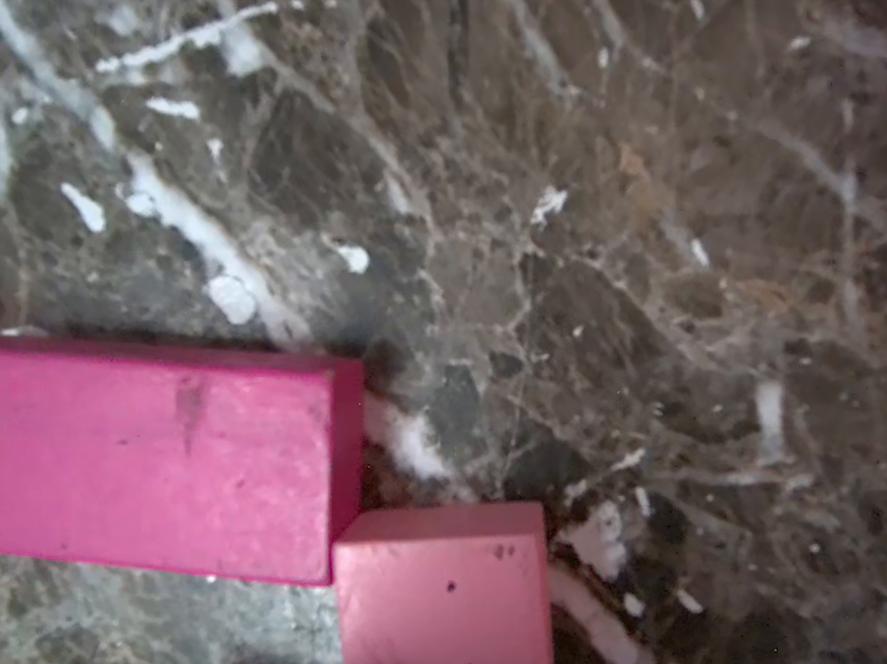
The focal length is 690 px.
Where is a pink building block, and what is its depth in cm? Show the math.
Location: (170, 458)
Opposite edges: (139, 566), (155, 345)
Size in pixels = sqrt((155 - 139)^2 + (566 - 345)^2) = 222 px
Actual size: about 3.0 cm
Depth = focal length * actual size / size in pixels = 690 * 3.0 / 222 = 9.3 cm
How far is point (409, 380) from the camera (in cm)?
10.7
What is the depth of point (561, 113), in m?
0.101
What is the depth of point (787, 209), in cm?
9.8
